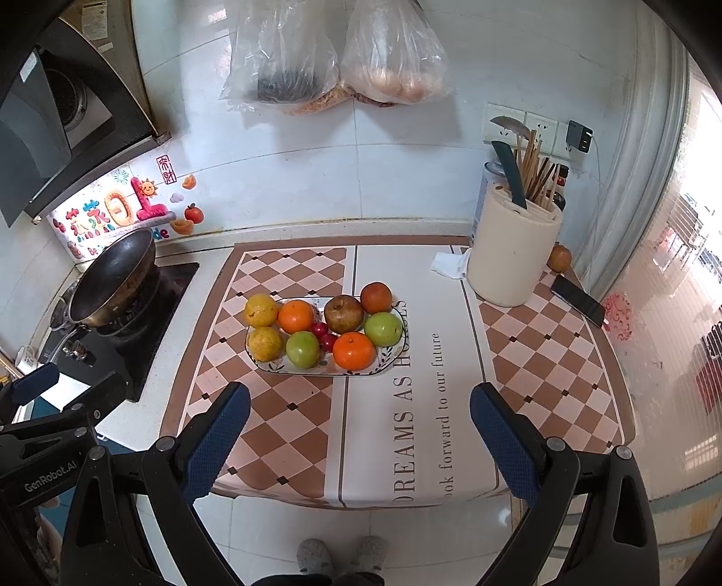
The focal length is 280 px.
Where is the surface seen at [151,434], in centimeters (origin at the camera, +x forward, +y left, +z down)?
(36.3, 37.8, 23.4)

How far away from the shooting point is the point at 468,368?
1.402 feet

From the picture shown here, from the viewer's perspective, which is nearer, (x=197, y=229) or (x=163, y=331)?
(x=163, y=331)

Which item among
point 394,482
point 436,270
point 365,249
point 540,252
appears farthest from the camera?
point 365,249

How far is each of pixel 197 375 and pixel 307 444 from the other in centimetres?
24.9

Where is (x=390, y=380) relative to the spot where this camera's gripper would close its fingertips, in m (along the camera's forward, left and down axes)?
(0.297, -0.048, 0.080)

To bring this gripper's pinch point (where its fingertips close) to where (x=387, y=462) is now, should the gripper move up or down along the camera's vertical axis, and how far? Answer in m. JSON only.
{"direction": "down", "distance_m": 0.181}

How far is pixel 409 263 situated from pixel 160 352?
0.58 meters

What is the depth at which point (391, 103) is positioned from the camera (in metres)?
0.39

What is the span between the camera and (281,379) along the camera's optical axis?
0.44 meters

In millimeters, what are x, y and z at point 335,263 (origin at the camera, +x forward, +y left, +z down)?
(609, 53, -94)

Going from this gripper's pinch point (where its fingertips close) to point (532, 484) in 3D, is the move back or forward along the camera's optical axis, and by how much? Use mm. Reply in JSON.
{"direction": "back", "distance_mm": 71}

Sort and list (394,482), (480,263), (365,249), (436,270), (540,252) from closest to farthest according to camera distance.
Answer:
1. (394,482)
2. (540,252)
3. (480,263)
4. (436,270)
5. (365,249)

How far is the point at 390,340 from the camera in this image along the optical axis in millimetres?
425

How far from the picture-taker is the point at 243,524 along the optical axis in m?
0.82

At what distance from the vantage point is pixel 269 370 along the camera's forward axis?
422 mm

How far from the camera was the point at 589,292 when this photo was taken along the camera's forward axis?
0.57 m

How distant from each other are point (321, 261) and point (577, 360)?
22.90 inches

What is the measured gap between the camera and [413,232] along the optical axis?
652 mm

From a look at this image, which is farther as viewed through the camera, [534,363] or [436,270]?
[436,270]

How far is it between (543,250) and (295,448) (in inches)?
20.04

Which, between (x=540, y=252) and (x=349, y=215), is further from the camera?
(x=349, y=215)

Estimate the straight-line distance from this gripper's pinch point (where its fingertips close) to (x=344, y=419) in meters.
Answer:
0.29

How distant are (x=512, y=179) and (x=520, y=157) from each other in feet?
0.15

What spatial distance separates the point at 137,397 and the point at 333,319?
0.43 m

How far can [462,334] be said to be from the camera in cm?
47.1

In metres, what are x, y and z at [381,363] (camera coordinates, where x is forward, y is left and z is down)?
(0.430, -0.035, 0.089)
